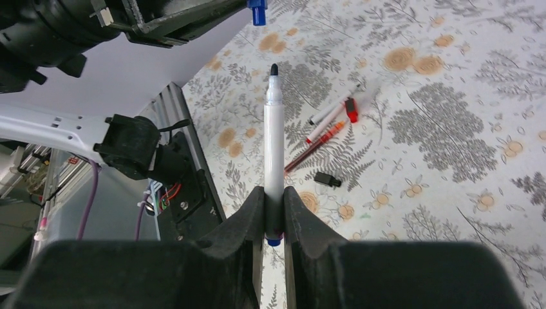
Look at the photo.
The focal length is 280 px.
Q: Along the viewing direction, how far away is the white pen at (275, 138), in metres?
A: 0.125
Q: Pick the nearer of the black cap at (328, 180) and pixel (103, 102).
A: black cap at (328, 180)
Q: How far away from the viewer does pixel (236, 102) sit, in metres?
A: 0.534
Q: In the actual world, the black cap at (328, 180) is how far from the red cap at (351, 109), in metres?
A: 0.103
Q: What is the Euclidean distance between pixel (103, 102) and the white pen at (275, 138), in metres?
A: 0.722
Q: Range to the red cap at (351, 109), in metres?
A: 0.369
Q: Pixel (214, 71) or pixel (415, 203), which one's closer?
A: pixel (415, 203)
